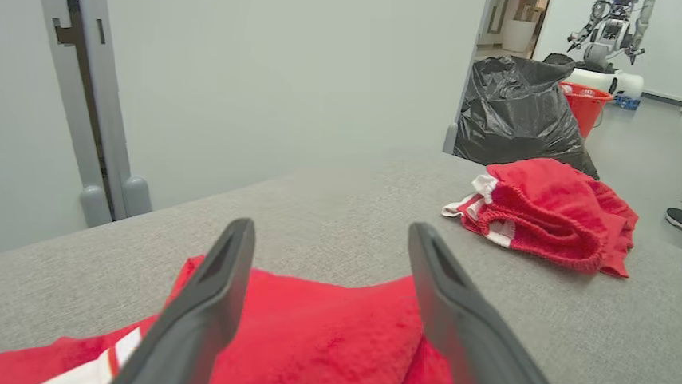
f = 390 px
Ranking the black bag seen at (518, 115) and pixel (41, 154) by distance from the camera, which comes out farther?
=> The black bag seen at (518, 115).
